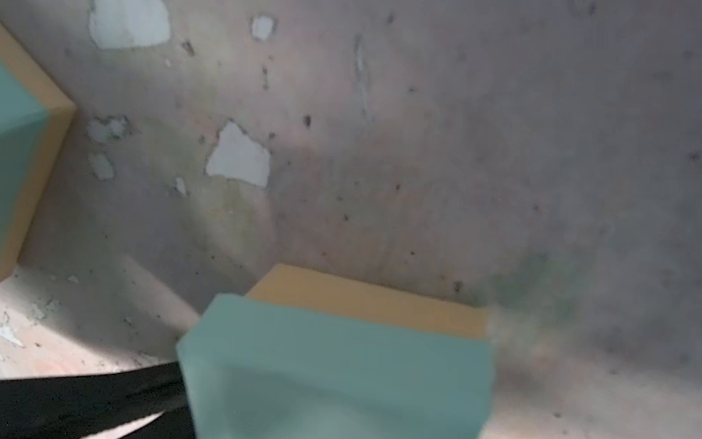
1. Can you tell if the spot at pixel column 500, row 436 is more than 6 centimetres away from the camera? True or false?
True.
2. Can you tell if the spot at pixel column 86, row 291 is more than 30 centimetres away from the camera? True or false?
False.
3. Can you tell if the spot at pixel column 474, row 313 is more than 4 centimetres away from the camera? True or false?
True.
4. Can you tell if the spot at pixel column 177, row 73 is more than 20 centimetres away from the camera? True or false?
False.
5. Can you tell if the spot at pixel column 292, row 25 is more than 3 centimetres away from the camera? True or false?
True.
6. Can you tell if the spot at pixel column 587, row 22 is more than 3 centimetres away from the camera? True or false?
True.
